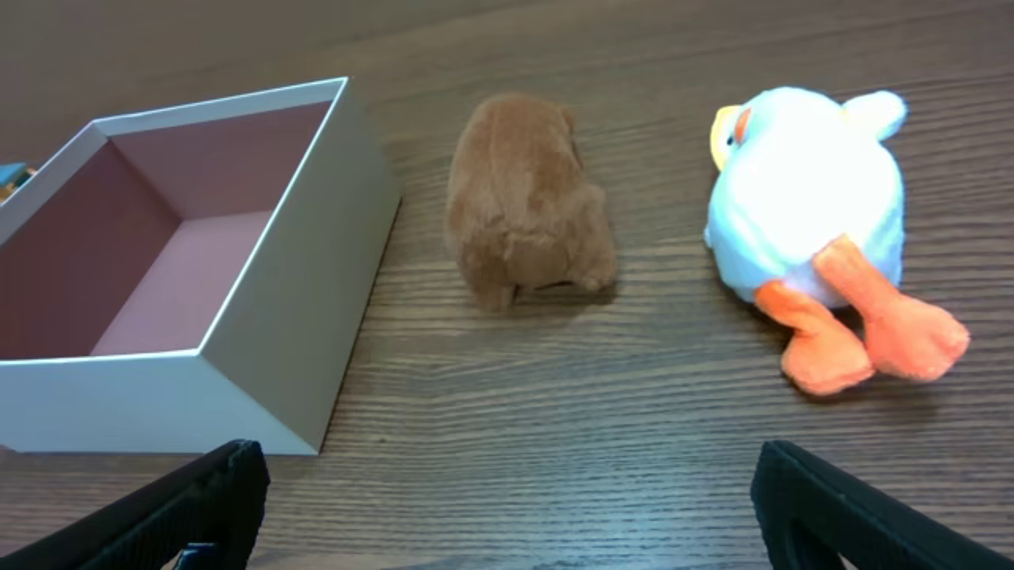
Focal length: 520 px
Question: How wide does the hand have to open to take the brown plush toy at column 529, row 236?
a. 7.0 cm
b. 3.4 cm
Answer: a.

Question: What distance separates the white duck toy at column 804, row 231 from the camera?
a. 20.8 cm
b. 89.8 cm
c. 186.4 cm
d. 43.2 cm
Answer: a.

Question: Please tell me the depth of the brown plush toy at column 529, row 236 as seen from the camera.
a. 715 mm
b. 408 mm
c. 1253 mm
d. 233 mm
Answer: d.

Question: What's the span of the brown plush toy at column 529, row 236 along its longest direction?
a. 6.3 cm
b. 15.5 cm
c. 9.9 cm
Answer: c.

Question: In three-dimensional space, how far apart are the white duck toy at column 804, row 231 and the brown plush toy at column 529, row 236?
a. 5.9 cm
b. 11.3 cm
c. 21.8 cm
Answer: b.

